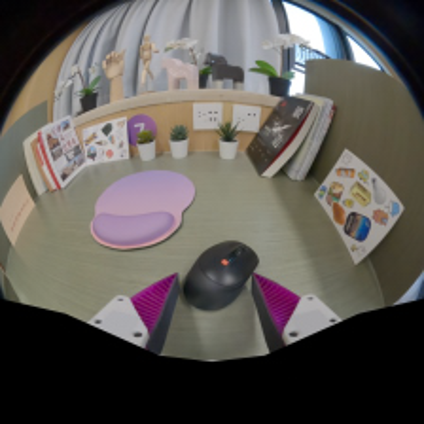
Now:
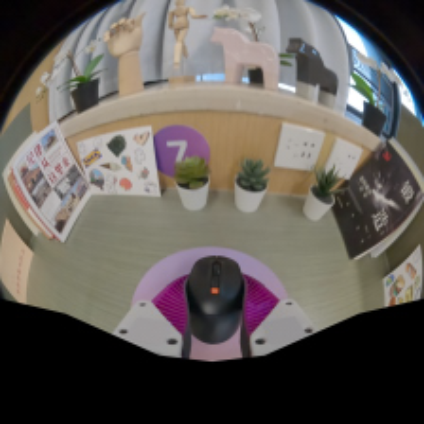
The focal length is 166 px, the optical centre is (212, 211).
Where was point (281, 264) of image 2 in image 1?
[194, 175]
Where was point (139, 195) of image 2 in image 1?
[116, 160]
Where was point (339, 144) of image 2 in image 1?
[237, 108]
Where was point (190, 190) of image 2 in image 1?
[143, 144]
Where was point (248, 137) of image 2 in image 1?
[176, 115]
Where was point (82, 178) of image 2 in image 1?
[81, 154]
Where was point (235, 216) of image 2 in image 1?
[171, 160]
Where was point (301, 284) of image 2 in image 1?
[208, 183]
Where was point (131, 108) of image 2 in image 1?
[116, 107]
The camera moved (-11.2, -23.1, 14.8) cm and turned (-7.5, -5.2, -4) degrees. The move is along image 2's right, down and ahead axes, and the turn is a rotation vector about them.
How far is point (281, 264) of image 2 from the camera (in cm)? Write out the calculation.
Match in image 1: (194, 175)
Lens distortion: too large to triangulate
Depth: about 24.5 cm
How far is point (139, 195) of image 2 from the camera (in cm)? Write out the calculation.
Match in image 1: (116, 160)
Lens distortion: too large to triangulate
Depth: about 34.7 cm
